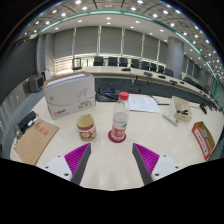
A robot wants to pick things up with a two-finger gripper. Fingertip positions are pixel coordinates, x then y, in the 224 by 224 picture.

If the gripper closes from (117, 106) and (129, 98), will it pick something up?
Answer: Yes

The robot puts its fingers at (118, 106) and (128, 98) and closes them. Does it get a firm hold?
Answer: Yes

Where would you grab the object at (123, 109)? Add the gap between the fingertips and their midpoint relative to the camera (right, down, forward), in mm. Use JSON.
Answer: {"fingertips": [[115, 101], [130, 104]], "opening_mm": 52, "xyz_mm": [35, -29, 287]}

